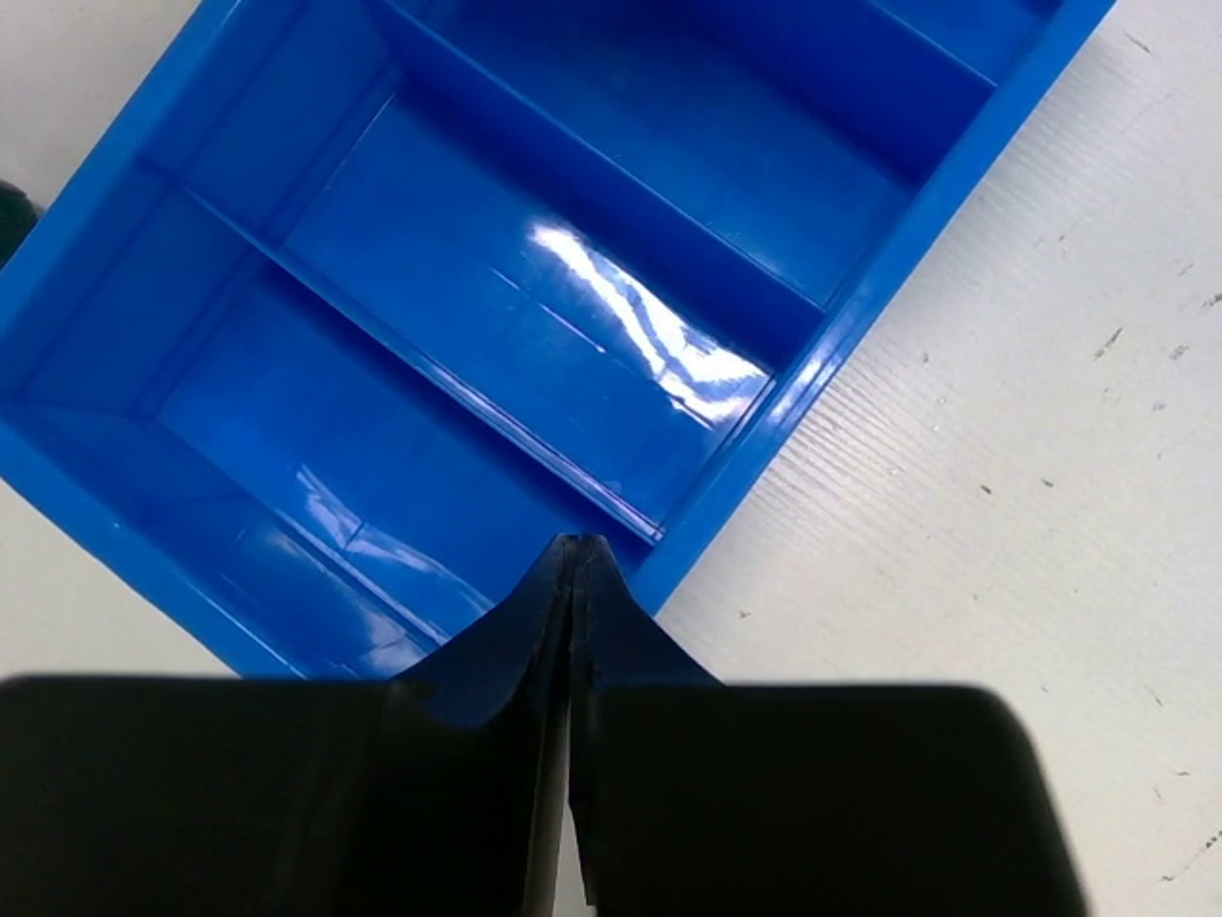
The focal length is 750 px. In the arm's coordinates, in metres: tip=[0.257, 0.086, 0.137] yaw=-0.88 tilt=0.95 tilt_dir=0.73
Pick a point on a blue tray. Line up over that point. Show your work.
Blue tray: at (413, 287)
Where the gripper would land: (612, 538)
Gap right in the image ≈ -0.075 m
Gap up in the image ≈ 0.091 m
Image right, in the arm's axes = (cos(yaw), sin(yaw)) = (cos(-0.88), sin(-0.88)) = (0.637, -0.771)
Image up, in the arm's axes = (-sin(yaw), cos(yaw)) = (0.771, 0.637)
Move = gap right × image right + gap up × image up = -0.075 × (0.637, -0.771) + 0.091 × (0.771, 0.637) = (0.022, 0.116) m
New position = tip + move = (0.257, 0.086) + (0.022, 0.116) = (0.279, 0.202) m
Length of the move = √(0.022² + 0.116²) = 0.118 m
Lined up before moving (within 0.02 m)? 0.118 ≥ 0.02, so no
